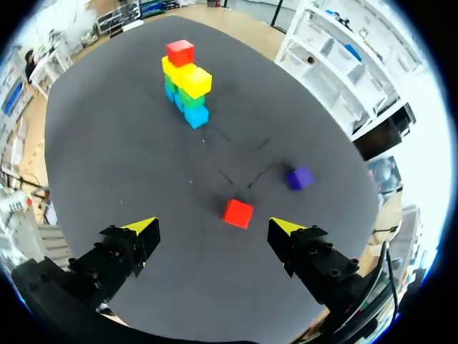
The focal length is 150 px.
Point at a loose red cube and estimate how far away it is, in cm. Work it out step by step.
Location: (238, 212)
Edge pixels: (234, 226), (242, 202)
Size in pixels = √((242 - 234)² + (226 - 202)²) = 25 px
True size ≈ 3.2 cm
Depth = focal length · true size / size in pixels = 150 · 3.2 / 25 = 19.2 cm
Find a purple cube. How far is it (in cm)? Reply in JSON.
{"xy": [300, 178], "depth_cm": 20.8}
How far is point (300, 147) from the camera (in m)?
0.262
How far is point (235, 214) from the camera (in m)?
0.183
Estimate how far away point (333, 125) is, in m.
0.299
